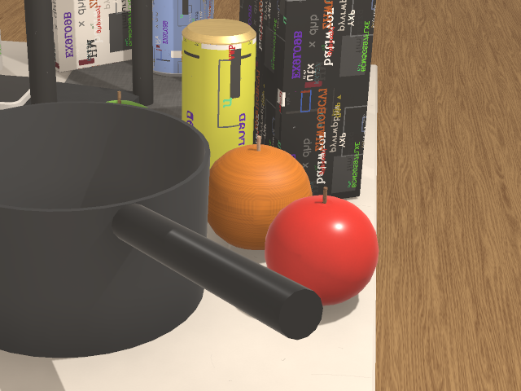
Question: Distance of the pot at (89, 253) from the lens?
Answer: The pot at (89, 253) sits about 55.7 centimeters away.

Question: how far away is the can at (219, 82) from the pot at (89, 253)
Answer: It comes to 20.1 centimeters.

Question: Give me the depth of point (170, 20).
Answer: The camera is 100.5 centimeters from point (170, 20).

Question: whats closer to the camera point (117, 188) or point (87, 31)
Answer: That would be point (117, 188).

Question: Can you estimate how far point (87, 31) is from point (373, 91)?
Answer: Estimated: 29.6 centimeters.

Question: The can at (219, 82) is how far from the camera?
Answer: Approximately 71.3 centimeters.

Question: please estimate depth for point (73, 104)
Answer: Close to 69.2 centimeters.

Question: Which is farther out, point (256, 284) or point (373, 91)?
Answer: I think point (373, 91).

